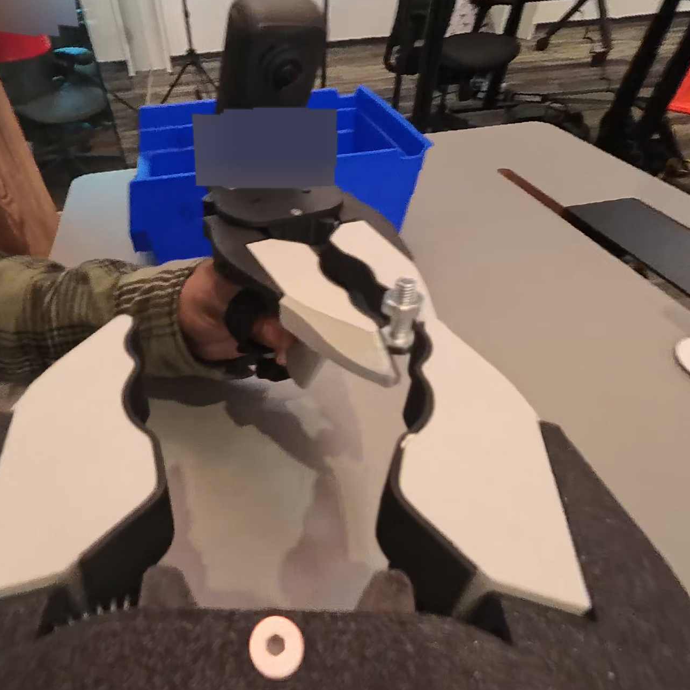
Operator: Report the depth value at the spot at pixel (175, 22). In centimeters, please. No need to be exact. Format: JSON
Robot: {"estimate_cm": 390}
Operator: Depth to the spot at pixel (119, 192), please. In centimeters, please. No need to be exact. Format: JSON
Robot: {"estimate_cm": 55}
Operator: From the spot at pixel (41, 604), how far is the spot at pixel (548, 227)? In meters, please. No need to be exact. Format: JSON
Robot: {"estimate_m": 0.57}
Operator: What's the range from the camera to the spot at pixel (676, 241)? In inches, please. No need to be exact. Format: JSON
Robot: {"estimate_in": 21}
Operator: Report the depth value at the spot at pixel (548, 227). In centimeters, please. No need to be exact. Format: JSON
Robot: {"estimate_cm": 53}
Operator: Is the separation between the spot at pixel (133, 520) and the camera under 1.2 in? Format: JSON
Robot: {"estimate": false}
